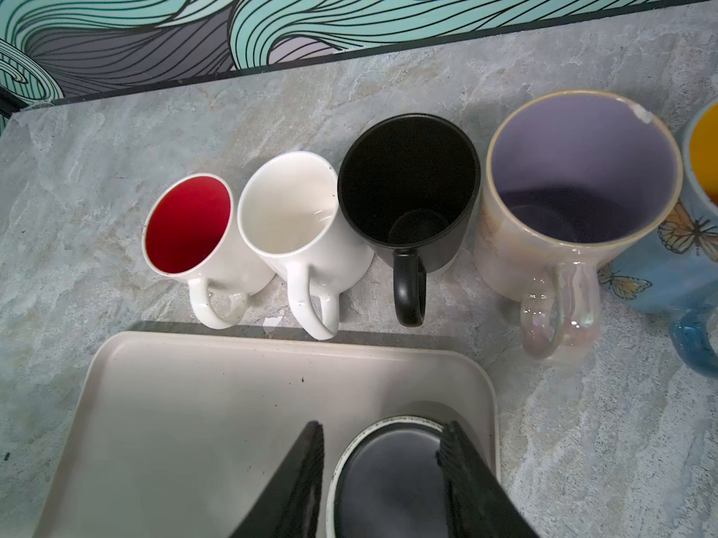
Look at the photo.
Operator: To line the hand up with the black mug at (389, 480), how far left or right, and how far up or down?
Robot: right 0.6 cm, then down 5.9 cm
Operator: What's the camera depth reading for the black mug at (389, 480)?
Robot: approx. 14.0 cm
